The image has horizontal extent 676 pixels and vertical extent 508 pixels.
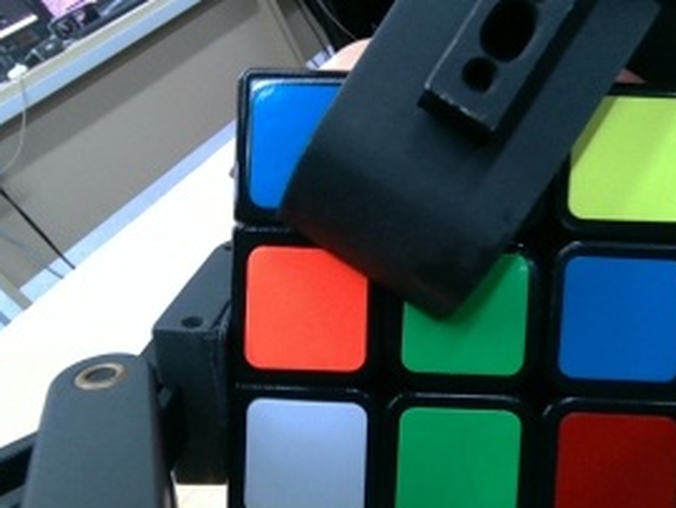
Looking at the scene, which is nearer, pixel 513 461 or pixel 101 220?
pixel 513 461

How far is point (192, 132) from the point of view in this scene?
1725mm

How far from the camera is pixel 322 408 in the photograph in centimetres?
7.5

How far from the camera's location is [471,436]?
7.2cm

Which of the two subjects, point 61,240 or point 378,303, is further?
point 61,240

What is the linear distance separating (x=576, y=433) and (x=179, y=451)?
0.054m

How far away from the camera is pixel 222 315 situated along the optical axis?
0.079m

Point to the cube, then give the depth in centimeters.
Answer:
[463, 461], 7.2 centimeters

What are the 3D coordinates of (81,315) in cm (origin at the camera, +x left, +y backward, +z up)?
(19.3, -42.7, -4.7)

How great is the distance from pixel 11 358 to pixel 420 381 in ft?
1.429

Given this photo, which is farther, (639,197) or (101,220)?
(101,220)

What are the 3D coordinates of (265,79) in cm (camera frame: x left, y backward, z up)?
(0.9, -7.4, 2.3)

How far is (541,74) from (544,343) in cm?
3.6

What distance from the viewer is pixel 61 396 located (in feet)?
0.227

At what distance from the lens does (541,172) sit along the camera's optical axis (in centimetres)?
5.5

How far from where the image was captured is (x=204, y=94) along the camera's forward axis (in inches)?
68.27

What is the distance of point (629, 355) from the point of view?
0.228ft
